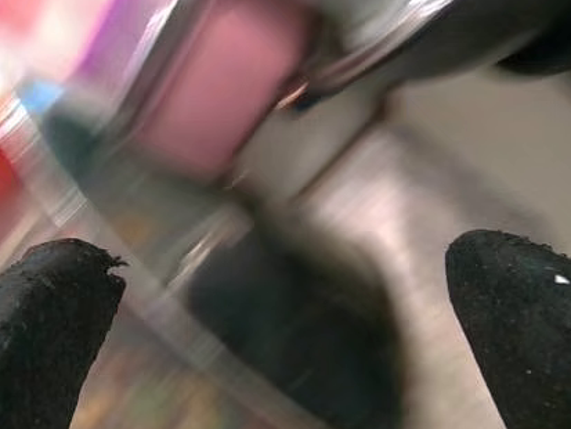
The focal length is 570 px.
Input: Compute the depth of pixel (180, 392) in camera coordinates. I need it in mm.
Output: 275 millimetres.
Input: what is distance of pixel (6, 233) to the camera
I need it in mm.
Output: 286 millimetres.
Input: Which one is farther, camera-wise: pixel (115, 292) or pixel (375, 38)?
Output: Pixel (375, 38).
